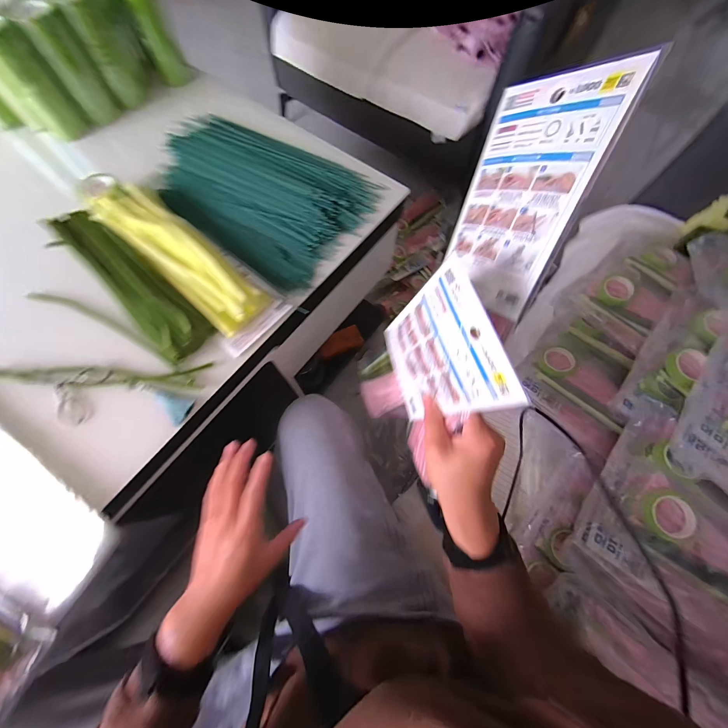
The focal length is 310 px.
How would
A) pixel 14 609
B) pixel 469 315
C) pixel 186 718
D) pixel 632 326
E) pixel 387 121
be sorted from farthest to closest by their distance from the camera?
pixel 387 121 → pixel 632 326 → pixel 14 609 → pixel 186 718 → pixel 469 315

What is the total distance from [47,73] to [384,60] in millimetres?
897

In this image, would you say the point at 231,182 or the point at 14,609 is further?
the point at 231,182

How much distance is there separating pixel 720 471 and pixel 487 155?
48.2cm

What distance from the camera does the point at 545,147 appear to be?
23.1 cm

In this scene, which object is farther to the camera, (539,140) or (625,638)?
(625,638)

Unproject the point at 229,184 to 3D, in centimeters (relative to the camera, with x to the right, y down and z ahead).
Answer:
(-23.6, -31.5, 54.8)

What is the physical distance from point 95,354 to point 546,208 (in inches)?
37.55

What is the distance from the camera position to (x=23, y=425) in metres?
0.40

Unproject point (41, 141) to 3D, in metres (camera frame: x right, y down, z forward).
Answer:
(-0.644, -0.443, 0.623)

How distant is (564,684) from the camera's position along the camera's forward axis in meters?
0.23

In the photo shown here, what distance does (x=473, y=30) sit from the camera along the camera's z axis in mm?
914

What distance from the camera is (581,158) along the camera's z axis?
0.21m

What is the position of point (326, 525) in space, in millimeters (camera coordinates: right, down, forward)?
(-54, 235, 456)

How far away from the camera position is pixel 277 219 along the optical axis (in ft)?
1.70

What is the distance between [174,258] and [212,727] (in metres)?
0.63

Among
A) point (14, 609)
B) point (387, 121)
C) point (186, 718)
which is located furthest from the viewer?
point (387, 121)

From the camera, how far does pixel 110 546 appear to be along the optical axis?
14.58 inches

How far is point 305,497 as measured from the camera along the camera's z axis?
18.52 inches

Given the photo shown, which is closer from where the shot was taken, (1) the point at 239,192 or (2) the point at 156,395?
(2) the point at 156,395

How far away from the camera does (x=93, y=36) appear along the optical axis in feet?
1.74

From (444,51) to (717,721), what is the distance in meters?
1.51

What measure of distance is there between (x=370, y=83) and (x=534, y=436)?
114.2 cm
